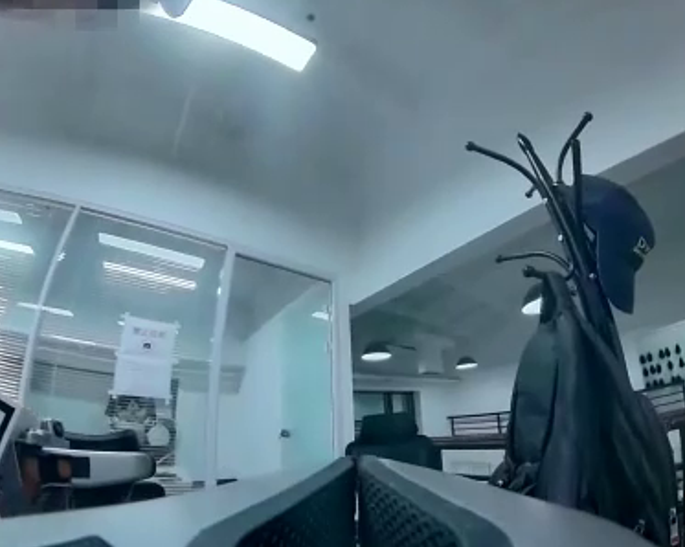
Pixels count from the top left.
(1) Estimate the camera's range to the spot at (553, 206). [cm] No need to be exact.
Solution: 47cm or so.
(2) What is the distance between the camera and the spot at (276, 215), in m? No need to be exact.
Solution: 2.39m.
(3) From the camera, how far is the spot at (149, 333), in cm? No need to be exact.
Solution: Looks like 146cm.
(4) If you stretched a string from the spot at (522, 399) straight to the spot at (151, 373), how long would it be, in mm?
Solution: Somewhere around 1754mm.
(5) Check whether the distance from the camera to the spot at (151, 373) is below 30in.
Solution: no
